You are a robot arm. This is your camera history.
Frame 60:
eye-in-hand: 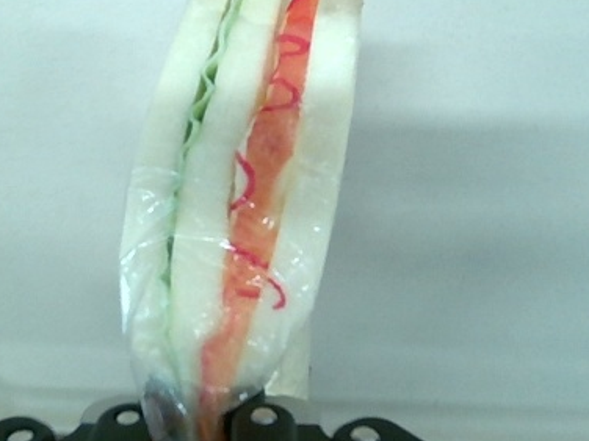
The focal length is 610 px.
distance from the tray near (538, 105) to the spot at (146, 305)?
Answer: Approximately 0.21 m.
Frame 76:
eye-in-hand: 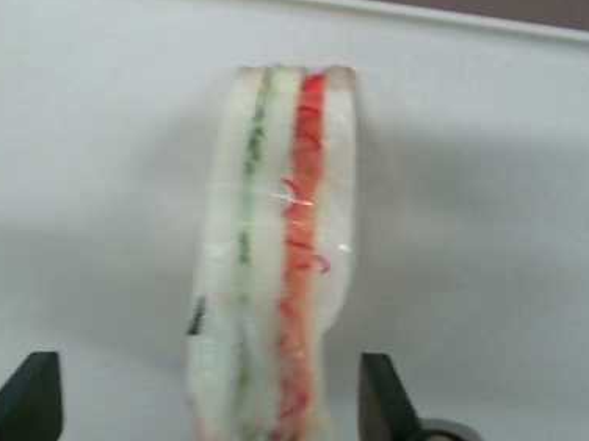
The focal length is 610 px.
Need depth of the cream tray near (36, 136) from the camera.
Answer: 0.26 m or so.
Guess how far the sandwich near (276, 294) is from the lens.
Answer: Maybe 0.20 m.
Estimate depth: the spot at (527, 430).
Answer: I'd estimate 0.29 m.
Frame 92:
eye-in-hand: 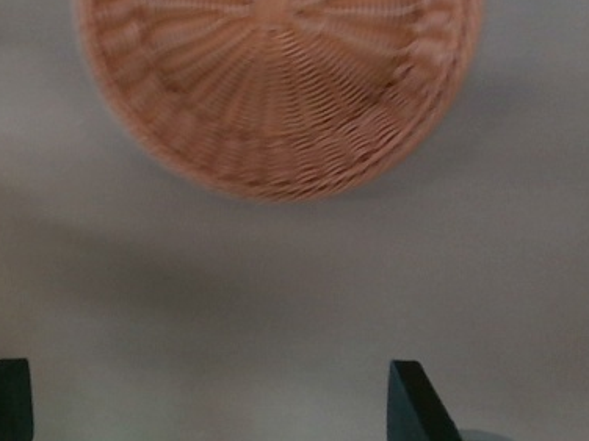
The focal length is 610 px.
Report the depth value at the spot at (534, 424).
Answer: It's 0.61 m away.
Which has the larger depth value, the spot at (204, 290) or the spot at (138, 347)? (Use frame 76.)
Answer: The farther one is the spot at (138, 347).
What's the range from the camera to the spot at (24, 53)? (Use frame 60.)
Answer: Close to 0.26 m.
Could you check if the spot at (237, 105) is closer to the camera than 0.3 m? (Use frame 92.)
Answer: no
